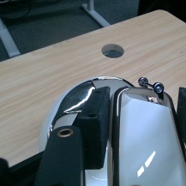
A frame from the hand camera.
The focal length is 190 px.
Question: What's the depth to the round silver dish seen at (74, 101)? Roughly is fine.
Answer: 7 inches

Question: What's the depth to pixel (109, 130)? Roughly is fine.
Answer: 4 inches

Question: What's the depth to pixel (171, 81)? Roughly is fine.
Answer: 14 inches

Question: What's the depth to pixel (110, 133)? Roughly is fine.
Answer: 4 inches

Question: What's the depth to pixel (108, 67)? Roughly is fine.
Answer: 15 inches

